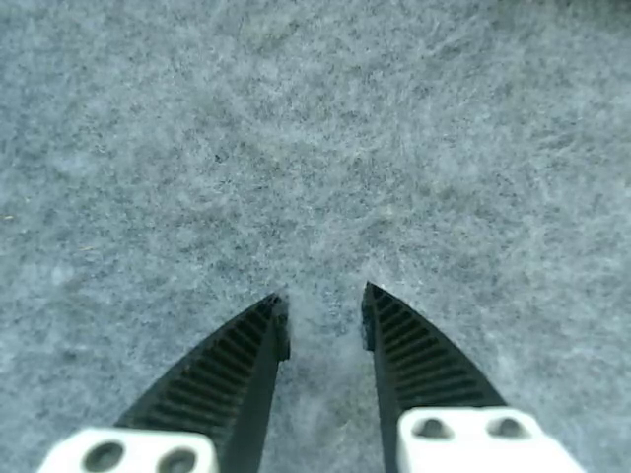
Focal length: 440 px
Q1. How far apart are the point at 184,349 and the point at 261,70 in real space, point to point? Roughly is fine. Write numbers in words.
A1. eighty-seven millimetres

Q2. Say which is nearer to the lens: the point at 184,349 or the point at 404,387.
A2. the point at 404,387

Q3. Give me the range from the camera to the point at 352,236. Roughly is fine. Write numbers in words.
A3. one hundred thirty millimetres

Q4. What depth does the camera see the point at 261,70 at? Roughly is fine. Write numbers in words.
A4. one hundred thirty-seven millimetres

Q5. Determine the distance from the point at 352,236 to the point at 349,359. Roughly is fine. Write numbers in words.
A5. thirty-five millimetres

